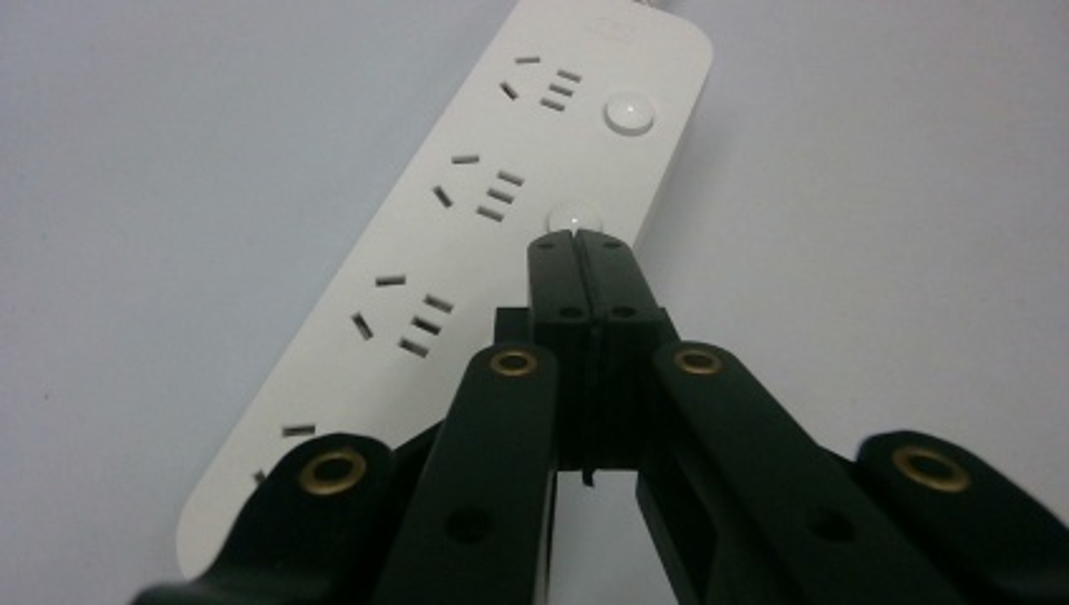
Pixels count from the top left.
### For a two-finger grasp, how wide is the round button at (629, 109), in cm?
1.5 centimetres

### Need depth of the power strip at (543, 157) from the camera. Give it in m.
0.163 metres

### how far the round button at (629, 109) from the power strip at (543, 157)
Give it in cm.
3.1 centimetres

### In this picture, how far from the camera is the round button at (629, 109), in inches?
6.6 inches

